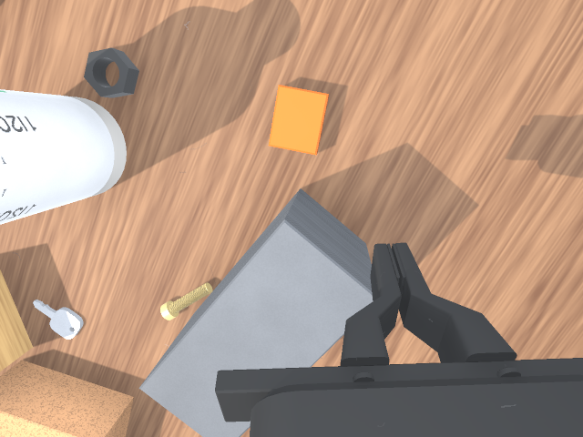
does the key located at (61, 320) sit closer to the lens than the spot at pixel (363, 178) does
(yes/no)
No

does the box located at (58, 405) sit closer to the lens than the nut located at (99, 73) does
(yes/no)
No

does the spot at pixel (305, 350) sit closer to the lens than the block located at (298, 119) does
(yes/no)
Yes

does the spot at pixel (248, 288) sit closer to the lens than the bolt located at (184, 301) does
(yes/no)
Yes

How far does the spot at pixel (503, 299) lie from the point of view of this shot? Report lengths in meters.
0.256m from the camera.

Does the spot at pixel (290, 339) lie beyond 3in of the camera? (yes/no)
Yes

